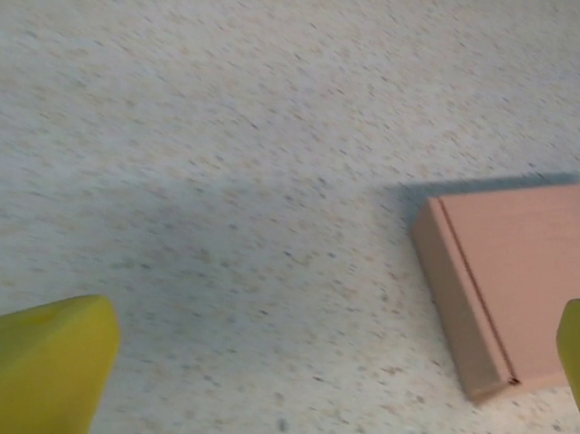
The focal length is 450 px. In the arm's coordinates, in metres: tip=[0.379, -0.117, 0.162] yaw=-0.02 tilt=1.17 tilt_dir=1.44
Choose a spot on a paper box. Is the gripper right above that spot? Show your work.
Paper box: at (550, 278)
Going straight down, the gripper lands at: (260, 429)
Offset right in the image ≈ 0.143 m
Offset up in the image ≈ 0.069 m
Image right, in the arm's axes = (cos(yaw), sin(yaw)) = (cos(-0.02), sin(-0.02)) = (1.000, -0.020)
Image up, in the arm's axes = (-sin(yaw), cos(yaw)) = (0.020, 1.000)
Move = offset right × image right + offset up × image up = 0.143 × (1.000, -0.020) + 0.069 × (0.020, 1.000) = (0.144, 0.066) m
Target = tip + move = (0.379, -0.117) + (0.144, 0.066) = (0.523, -0.051) m
Distance to move = √(0.144² + 0.066²) = 0.158 m
Lined up (within 0.02 m)? 0.158 ≥ 0.02, so no
